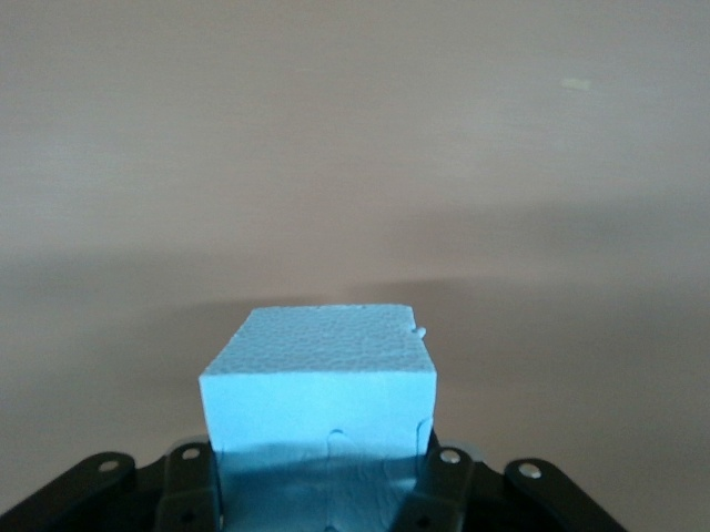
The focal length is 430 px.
**What's the range from the camera to the spot at pixel x=61, y=265?**
0.241 metres.

**Checking: how far is the spot at pixel x=584, y=216 from the spot at pixel x=61, y=265?**
0.304 metres.

**Depth reading at the spot at pixel x=650, y=307?**
0.265 metres.

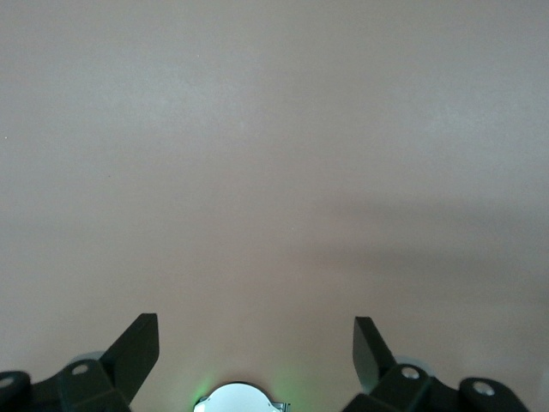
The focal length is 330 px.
**What's the range from the camera to the spot at pixel x=19, y=162?**
0.615 metres.

**Checking: how far is the spot at pixel x=515, y=128 from the spot at pixel x=425, y=31?**
0.238 metres.

**Depth reading at the spot at pixel x=425, y=31?**
0.562 metres.

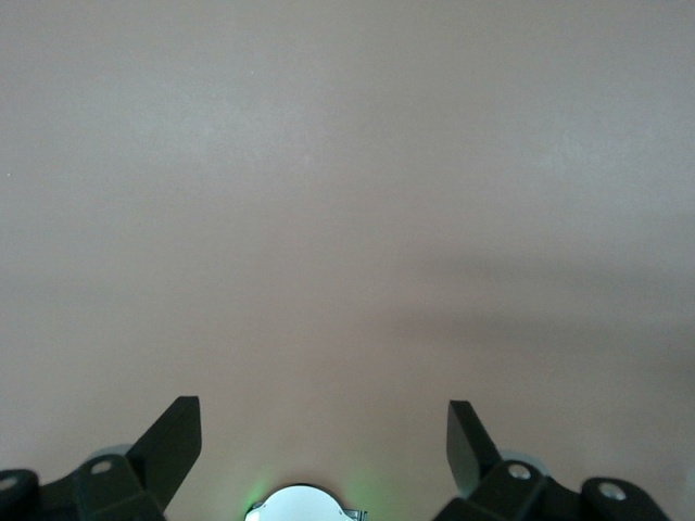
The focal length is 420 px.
**What's the range from the camera to the spot at pixel x=436, y=84?**
0.576 metres.

**Checking: how far is the spot at pixel x=443, y=89 from the spot at pixel x=419, y=106?**
0.040 metres.

**Depth reading at the spot at pixel x=268, y=153?**
0.597 metres.

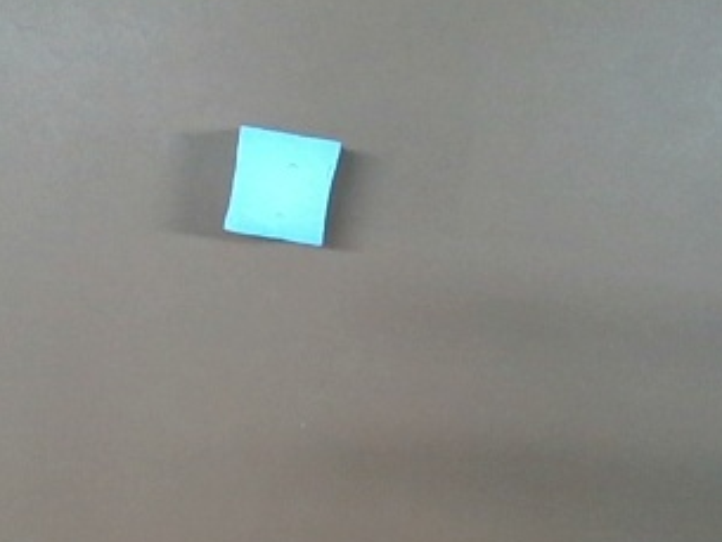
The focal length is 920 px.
**What's the range from the camera to the spot at pixel x=432, y=429?**
0.640 metres.

**Checking: how far is the spot at pixel x=517, y=181 from the spot at pixel x=585, y=20?**
0.104 metres.

**Depth reading at the spot at pixel x=682, y=209?**
0.639 metres.

